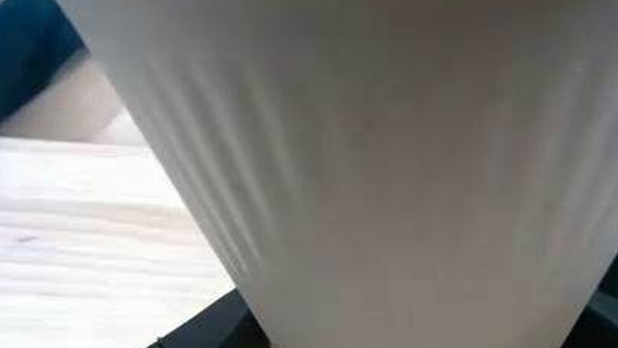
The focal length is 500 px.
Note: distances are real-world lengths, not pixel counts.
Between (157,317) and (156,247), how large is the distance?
3.9 centimetres

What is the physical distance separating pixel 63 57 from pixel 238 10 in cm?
40.0

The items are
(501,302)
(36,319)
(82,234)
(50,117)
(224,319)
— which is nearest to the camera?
(501,302)

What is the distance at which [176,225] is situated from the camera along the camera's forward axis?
26.4cm

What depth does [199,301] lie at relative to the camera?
0.777 feet

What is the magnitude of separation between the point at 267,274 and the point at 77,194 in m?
0.235

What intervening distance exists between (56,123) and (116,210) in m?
0.133

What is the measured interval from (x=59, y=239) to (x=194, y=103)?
234mm

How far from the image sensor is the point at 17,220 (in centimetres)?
25.8

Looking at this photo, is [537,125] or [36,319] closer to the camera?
[537,125]

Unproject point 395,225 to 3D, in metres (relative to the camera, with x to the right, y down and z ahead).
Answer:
(0.009, 0.005, 0.052)

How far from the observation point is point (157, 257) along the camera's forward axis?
9.87 inches

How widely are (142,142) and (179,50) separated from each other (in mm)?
335

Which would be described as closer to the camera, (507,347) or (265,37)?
(265,37)

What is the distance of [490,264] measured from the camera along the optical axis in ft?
0.182

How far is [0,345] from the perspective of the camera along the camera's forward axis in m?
0.215

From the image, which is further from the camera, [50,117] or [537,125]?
[50,117]

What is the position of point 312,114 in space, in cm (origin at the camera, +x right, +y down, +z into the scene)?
(0.0, -0.5, 4.5)

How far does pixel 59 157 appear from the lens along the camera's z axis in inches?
11.34

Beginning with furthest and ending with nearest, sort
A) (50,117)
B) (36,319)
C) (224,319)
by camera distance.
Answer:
(50,117), (36,319), (224,319)

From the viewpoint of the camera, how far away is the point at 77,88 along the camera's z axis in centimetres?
39.3

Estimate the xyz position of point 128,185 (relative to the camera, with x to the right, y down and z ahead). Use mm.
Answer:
(-95, 7, 279)

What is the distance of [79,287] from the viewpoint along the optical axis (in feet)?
0.776
